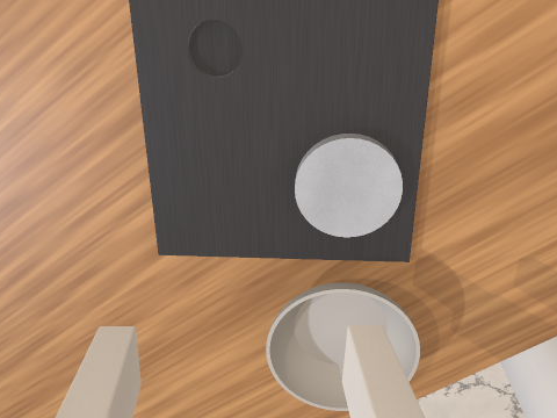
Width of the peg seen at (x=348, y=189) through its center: 0.054 m
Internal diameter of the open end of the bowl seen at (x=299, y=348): 0.080 m
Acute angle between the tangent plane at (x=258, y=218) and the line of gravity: 90°
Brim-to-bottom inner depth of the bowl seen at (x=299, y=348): 0.023 m
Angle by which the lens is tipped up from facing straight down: 25°
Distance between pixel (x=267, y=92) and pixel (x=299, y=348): 0.157 m
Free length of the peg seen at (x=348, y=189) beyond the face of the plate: 0.008 m
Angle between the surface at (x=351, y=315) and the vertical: 90°
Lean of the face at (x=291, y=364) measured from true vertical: 34°
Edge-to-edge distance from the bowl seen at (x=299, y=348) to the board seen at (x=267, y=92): 0.012 m
